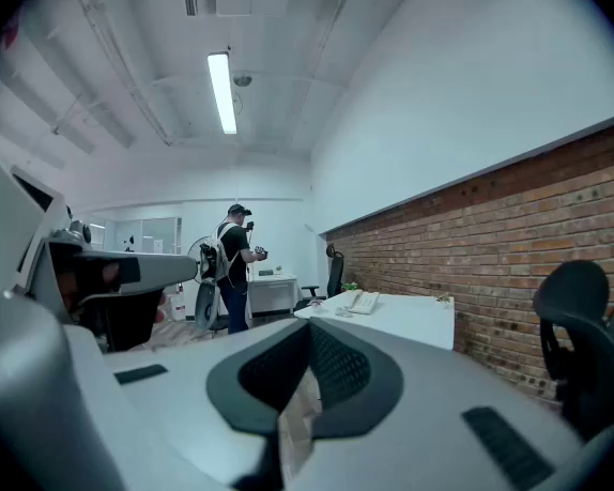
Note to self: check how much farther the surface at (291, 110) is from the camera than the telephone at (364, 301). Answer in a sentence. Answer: I'd say 109 centimeters.
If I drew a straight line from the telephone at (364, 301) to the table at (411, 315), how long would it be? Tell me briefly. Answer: 27 centimeters or so.
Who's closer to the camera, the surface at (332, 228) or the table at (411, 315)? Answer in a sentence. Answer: That would be the table at (411, 315).
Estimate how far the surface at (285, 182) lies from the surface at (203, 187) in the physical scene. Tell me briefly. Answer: approx 151 centimeters
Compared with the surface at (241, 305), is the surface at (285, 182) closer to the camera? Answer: no
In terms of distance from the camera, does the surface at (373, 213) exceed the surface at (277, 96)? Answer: no
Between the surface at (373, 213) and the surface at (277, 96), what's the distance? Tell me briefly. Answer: ~202 centimeters
